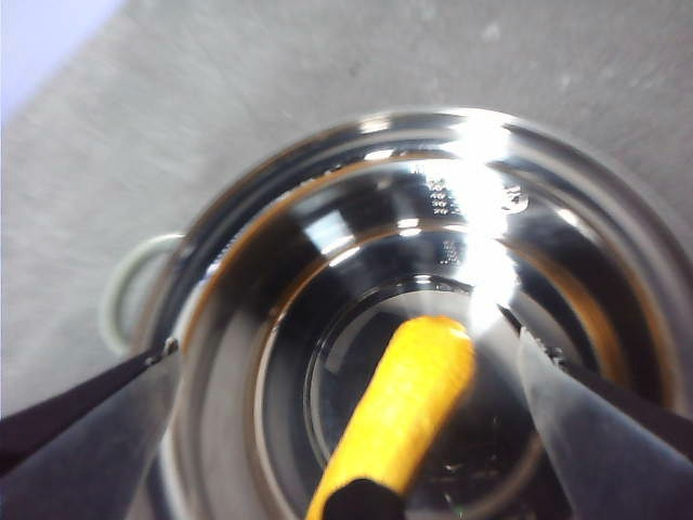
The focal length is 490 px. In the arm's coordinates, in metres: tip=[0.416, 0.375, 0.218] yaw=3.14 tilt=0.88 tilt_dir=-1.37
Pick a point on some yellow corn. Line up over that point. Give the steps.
Yellow corn: pixel (402, 412)
Spot straight below the gripper: (406, 418)
Error right in the image ≈ -0.001 m
Error up in the image ≈ 0.003 m
Image right, in the arm's axes = (cos(yaw), sin(yaw)) = (cos(3.14), sin(3.14)) = (-1.000, 0.002)
Image up, in the arm's axes = (-sin(yaw), cos(yaw)) = (-0.002, -1.000)
Move = error right × image right + error up × image up = -0.001 × (-1.000, 0.002) + 0.003 × (-0.002, -1.000) = (0.001, -0.003) m
New position = tip + move = (0.416, 0.375) + (0.001, -0.003) = (0.417, 0.372) m
Distance to move = √(0.001² + (-0.003)²) = 0.003 m
Lined up to begin with (within 0.02 m)? 0.003 < 0.02, so yes
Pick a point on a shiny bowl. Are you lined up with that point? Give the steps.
Shiny bowl: pixel (217, 249)
Spot straight below the gripper: (406, 418)
Error right in the image ≈ -0.083 m
Error up in the image ≈ 0.075 m
Image right, in the arm's axes = (cos(yaw), sin(yaw)) = (cos(3.14), sin(3.14)) = (-1.000, 0.002)
Image up, in the arm's axes = (-sin(yaw), cos(yaw)) = (-0.002, -1.000)
Move = error right × image right + error up × image up = -0.083 × (-1.000, 0.002) + 0.075 × (-0.002, -1.000) = (0.083, -0.075) m
New position = tip + move = (0.416, 0.375) + (0.083, -0.075) = (0.499, 0.300) m
Distance to move = √(0.083² + (-0.075)²) = 0.112 m
Lined up (within 0.02 m)? 0.112 ≥ 0.02, so no
